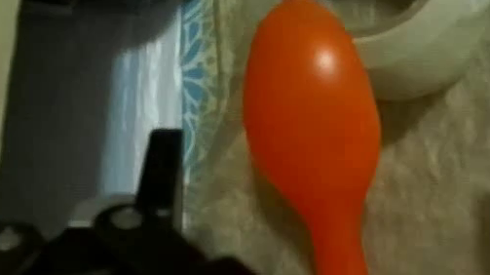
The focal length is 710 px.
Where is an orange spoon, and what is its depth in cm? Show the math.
Pixel: (310, 109)
Endpoints: (264, 174), (379, 146)
Span in pixels = sqrt((379 - 264)**2 + (174 - 146)**2) = 118 px
Actual span ~ 2.8 cm
Distance = focal length * actual span / span in pixels = 710 * 2.8 / 118 = 16.8 cm
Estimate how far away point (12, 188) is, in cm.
23.8
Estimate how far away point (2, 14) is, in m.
0.13
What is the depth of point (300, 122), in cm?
16.4
